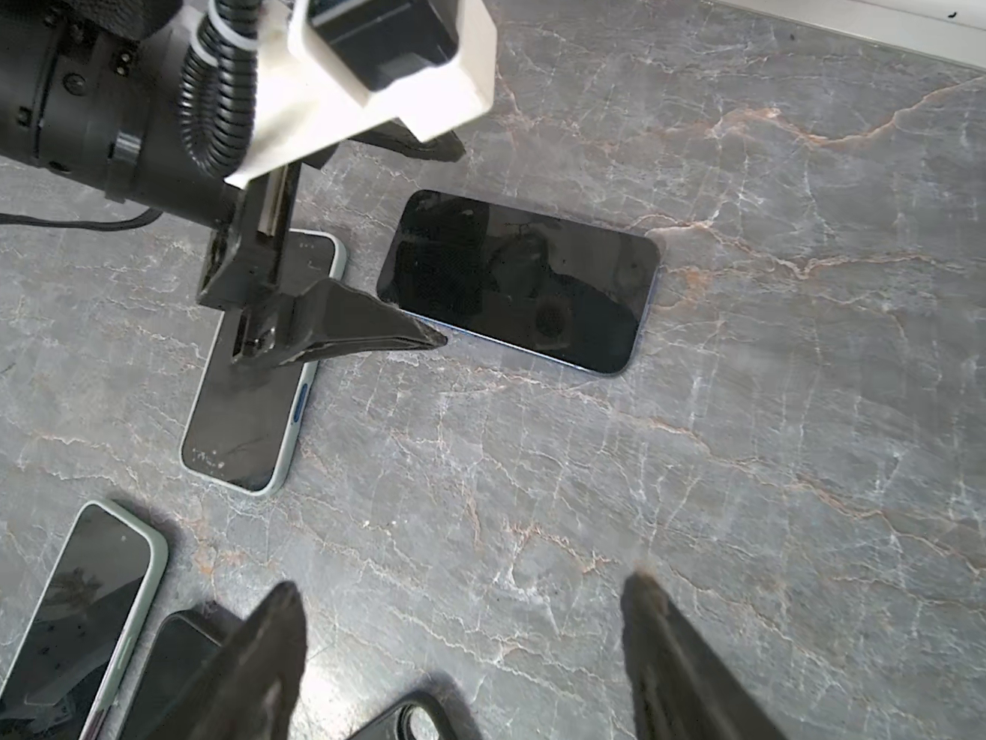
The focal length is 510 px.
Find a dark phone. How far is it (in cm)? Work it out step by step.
Position in the image: (538, 282)
Opposite edges: (394, 237), (644, 312)
Span in pixels = √((644 − 394)² + (312 − 237)²) = 261 px
Real span ≈ 14.5 cm
Distance from the camera = focal length × real span / span in pixels = 510 × 14.5 / 261 = 28.3 cm
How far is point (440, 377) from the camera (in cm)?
28.1
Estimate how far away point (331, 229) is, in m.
0.332
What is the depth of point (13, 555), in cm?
34.0
